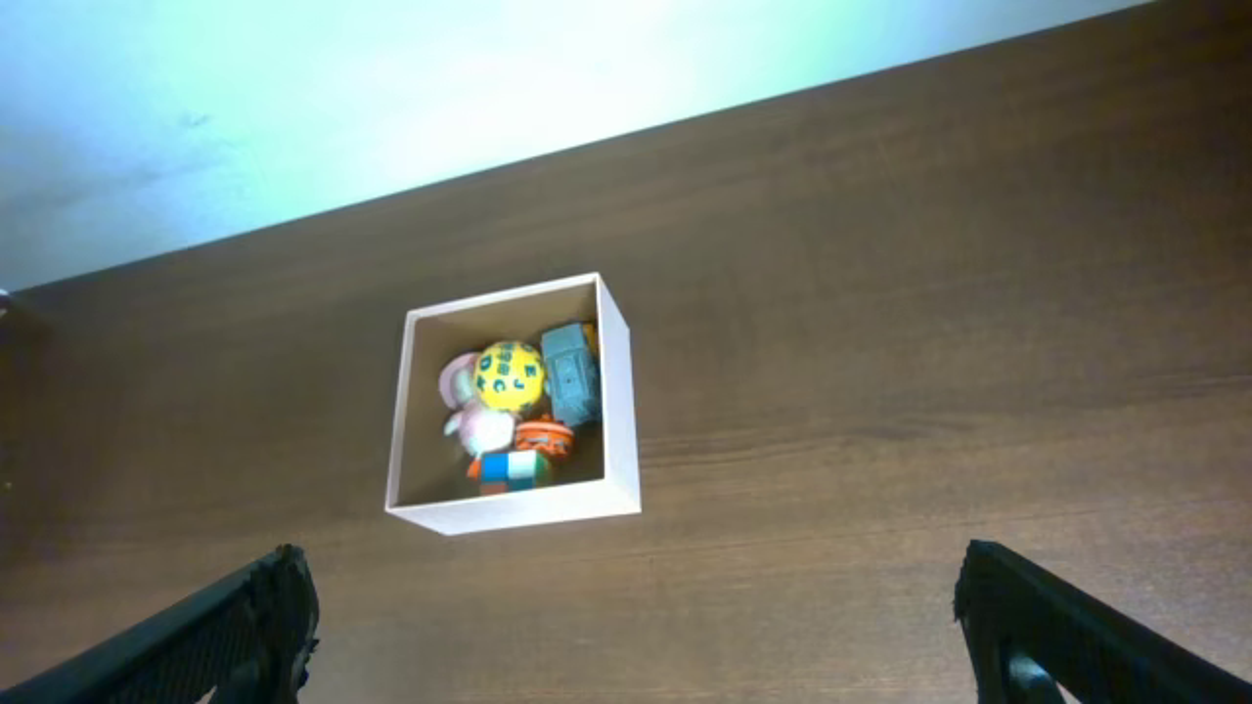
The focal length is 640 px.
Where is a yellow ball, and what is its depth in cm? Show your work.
Pixel: (511, 364)
Edges: (476, 378), (542, 378)
Size in the image = 542 − 476 = 66 px
Physical size ≈ 5.7 cm
Depth = focal length × physical size ÷ size in the image = 640 × 5.7 ÷ 66 = 55.3 cm
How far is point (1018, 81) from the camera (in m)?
0.653
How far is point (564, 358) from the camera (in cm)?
55.5
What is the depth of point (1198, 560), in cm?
43.4
